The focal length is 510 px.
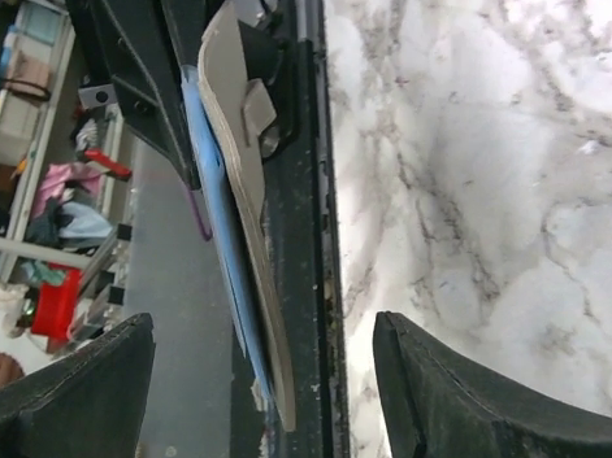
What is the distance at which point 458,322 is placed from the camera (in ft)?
0.867

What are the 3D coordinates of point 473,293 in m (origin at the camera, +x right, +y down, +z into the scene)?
(0.085, 0.033, 0.261)

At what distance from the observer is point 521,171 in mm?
258

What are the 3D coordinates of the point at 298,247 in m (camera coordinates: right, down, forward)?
(-0.007, 0.015, 0.417)

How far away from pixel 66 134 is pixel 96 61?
2.565 m

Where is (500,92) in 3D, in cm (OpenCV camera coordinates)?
(10.5, -7.3, 28.1)

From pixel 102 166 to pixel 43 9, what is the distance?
79.67 inches

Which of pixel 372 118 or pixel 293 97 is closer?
pixel 372 118

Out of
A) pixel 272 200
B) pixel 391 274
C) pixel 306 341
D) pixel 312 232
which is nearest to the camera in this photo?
pixel 391 274

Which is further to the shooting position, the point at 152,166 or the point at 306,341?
the point at 152,166

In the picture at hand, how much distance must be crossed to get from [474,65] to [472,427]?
0.884 ft

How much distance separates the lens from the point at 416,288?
295 millimetres

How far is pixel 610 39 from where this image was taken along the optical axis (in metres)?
0.237

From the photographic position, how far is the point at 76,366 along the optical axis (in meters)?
0.100

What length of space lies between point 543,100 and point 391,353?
182 millimetres

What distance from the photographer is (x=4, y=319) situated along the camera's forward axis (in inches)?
39.81

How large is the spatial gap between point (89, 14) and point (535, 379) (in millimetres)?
255

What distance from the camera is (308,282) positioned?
0.391 metres

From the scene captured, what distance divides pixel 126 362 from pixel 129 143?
250.3 centimetres

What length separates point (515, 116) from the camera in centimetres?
27.0

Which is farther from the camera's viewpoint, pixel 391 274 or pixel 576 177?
pixel 391 274

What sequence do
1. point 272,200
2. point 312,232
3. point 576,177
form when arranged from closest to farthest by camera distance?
point 576,177 → point 312,232 → point 272,200

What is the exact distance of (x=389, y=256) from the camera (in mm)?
322
